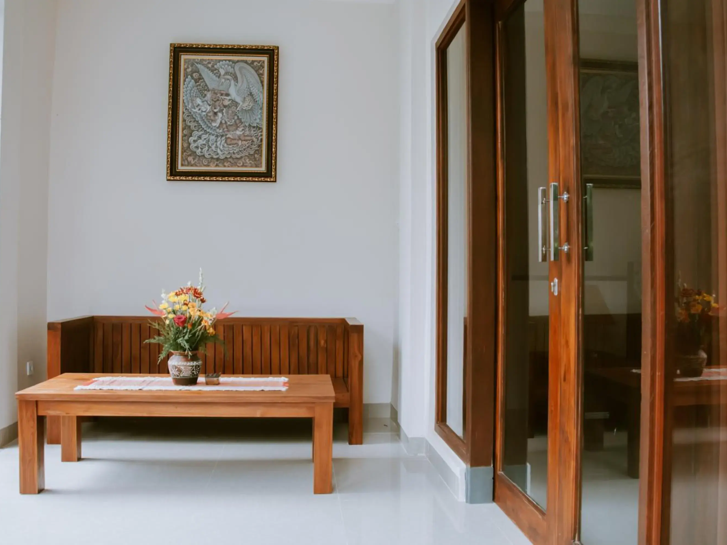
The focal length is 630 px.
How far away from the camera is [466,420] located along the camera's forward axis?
320cm

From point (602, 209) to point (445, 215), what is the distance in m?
1.77

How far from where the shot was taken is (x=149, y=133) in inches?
192

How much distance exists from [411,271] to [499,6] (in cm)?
166

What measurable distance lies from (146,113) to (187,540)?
341 centimetres

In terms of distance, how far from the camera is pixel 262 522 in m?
2.79

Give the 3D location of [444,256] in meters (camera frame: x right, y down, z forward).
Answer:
(0.48, -0.10, 3.76)

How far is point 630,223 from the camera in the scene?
181cm

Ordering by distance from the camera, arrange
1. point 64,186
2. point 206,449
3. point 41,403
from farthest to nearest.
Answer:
point 64,186, point 206,449, point 41,403

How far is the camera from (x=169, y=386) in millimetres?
3361

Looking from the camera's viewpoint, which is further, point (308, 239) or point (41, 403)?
point (308, 239)

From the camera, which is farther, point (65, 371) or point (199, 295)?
point (65, 371)

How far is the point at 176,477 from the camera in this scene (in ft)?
11.3

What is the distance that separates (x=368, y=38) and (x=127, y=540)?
3.99m

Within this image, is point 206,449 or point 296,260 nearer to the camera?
point 206,449

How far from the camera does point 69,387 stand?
3.32 m

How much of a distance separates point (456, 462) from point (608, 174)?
184cm

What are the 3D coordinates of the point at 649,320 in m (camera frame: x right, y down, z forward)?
(0.74, 0.12, 1.60)

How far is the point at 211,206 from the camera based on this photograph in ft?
16.1

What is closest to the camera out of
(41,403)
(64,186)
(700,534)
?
(700,534)

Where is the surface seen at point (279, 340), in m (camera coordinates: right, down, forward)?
(-0.62, 0.50, 4.64)

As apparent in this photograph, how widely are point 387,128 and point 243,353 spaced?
6.87ft

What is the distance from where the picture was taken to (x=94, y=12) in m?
4.87
